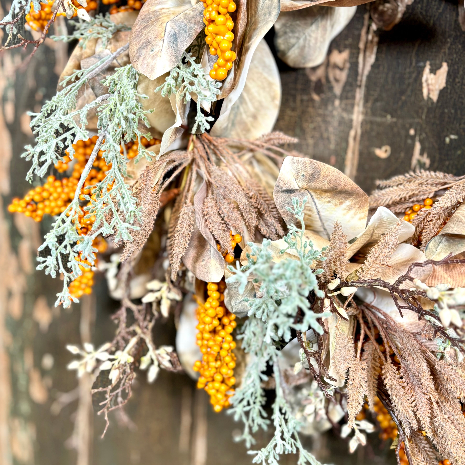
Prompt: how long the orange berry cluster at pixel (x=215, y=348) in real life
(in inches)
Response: 4.1

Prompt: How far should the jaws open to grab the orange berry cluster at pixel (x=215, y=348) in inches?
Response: 1.1

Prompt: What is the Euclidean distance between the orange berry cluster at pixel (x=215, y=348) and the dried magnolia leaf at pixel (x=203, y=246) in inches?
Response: 3.3

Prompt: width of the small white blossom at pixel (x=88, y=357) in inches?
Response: 1.0

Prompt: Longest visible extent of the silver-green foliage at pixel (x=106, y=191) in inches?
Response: 6.8

